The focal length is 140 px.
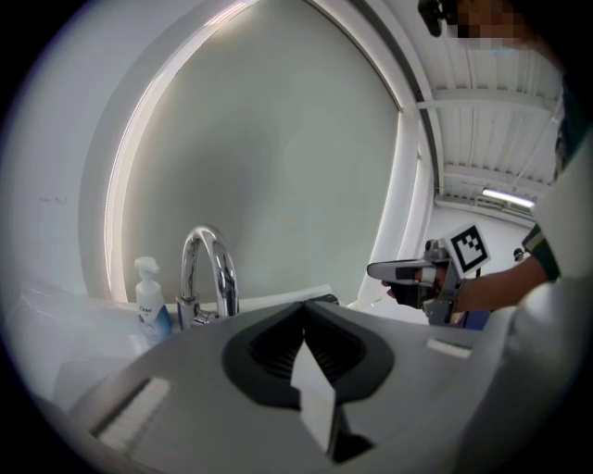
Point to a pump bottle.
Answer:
(148, 297)

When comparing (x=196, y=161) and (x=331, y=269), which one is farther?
(x=331, y=269)

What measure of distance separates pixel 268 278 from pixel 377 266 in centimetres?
44.9

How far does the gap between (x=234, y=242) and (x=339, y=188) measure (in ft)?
1.836

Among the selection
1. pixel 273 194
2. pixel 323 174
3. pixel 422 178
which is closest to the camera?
pixel 273 194

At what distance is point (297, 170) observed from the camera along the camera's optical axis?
51.7 cm

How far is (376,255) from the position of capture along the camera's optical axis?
3.737 ft

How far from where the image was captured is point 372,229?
1033 millimetres

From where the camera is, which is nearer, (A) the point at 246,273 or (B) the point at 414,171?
(A) the point at 246,273

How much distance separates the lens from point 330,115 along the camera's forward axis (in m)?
0.540

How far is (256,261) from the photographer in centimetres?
50.4

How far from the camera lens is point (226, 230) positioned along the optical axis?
0.415m

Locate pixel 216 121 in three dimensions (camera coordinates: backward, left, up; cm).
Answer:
(-30.7, 23.8, 33.6)

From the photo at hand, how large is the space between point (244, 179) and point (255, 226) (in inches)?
6.34

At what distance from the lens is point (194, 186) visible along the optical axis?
1.075 ft

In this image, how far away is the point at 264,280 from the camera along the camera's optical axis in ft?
1.793

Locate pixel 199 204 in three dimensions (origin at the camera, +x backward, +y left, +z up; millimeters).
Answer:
(-349, 281, 92)

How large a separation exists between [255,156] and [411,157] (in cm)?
138.1
